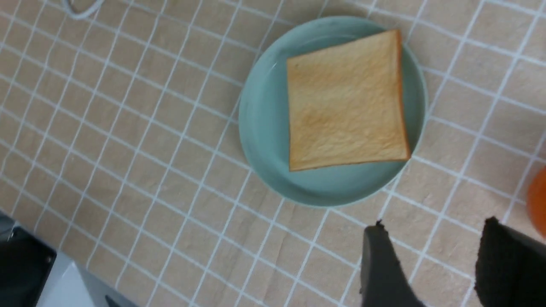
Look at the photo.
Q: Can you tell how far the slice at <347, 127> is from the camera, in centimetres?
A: 35.4cm
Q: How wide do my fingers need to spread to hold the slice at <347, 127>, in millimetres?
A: 106mm
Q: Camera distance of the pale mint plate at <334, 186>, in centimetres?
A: 38.8cm
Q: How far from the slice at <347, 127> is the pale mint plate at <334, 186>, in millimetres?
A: 66mm
